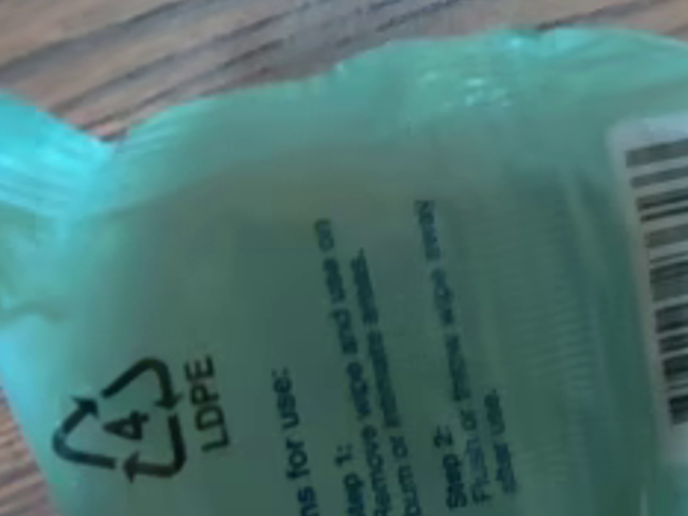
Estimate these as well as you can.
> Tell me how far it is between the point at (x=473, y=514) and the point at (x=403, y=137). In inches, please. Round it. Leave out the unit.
1
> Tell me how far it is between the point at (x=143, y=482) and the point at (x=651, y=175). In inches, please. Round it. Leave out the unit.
2
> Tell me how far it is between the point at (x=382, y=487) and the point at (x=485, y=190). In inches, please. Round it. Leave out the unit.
1
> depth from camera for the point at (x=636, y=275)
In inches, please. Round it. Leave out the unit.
3
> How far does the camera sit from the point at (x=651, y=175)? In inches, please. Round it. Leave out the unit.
3
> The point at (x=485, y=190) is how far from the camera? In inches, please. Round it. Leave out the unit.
3
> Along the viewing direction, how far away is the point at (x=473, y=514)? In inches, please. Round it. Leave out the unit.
3
